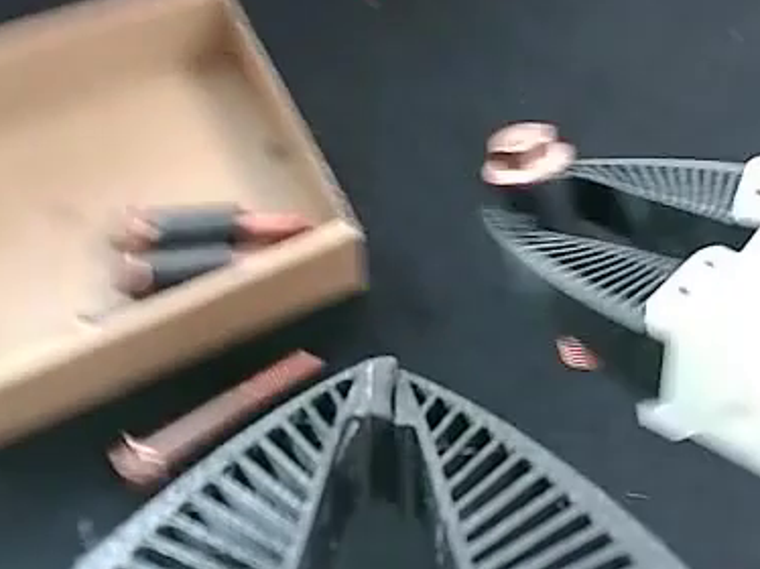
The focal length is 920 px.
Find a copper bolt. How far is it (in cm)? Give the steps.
Pixel: (151, 458)
Edge pixels: (116, 473), (319, 371)
Span in pixels = sqrt((319 - 116)**2 + (473 - 371)**2) = 227 px
Real span ~ 7.8 cm
Distance = focal length * real span / span in pixels = 920 * 7.8 / 227 = 31.6 cm
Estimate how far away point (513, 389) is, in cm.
35.2
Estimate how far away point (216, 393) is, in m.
0.342
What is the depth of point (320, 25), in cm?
45.8
